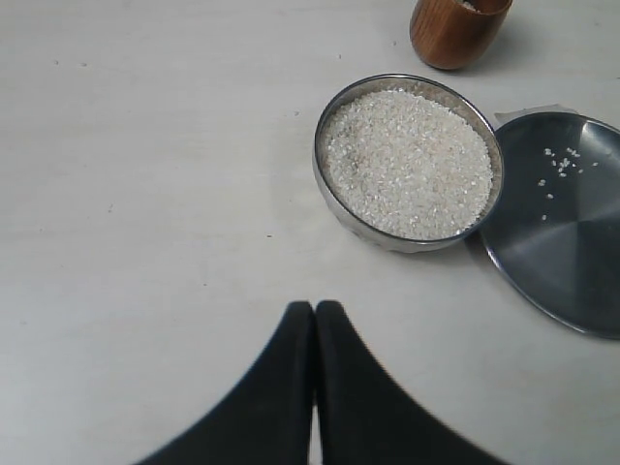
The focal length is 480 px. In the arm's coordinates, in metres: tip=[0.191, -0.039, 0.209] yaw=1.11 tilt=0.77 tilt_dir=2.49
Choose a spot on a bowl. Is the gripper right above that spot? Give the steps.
Bowl: pixel (325, 185)
Where the gripper would land: (251, 382)
Error right in the image ≈ 0.038 m
Error up in the image ≈ 0.121 m
Image right, in the arm's axes = (cos(yaw), sin(yaw)) = (cos(1.11), sin(1.11)) = (0.445, 0.896)
Image up, in the arm's axes = (-sin(yaw), cos(yaw)) = (-0.896, 0.445)
Move = error right * image right + error up * image up = 0.038 * (0.445, 0.896) + 0.121 * (-0.896, 0.445) = (-0.092, 0.088) m
Goal = tip + move = (0.191, -0.039) + (-0.092, 0.088) = (0.099, 0.049) m
Length of the move = sqrt((-0.092)^2 + 0.088^2) = 0.127 m
Lined up (within 0.02 m)? 0.127 >= 0.02, so no
